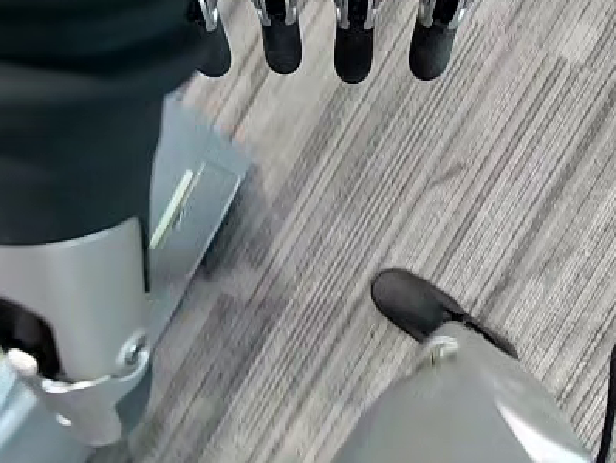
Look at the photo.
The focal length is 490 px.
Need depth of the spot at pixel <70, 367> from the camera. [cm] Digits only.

7.0

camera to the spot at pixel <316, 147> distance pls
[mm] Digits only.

652

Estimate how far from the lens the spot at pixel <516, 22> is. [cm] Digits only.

62.5

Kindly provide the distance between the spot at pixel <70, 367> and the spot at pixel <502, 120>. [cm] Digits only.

62.5

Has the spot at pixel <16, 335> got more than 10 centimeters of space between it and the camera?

No.

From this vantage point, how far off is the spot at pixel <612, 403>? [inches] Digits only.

22.0

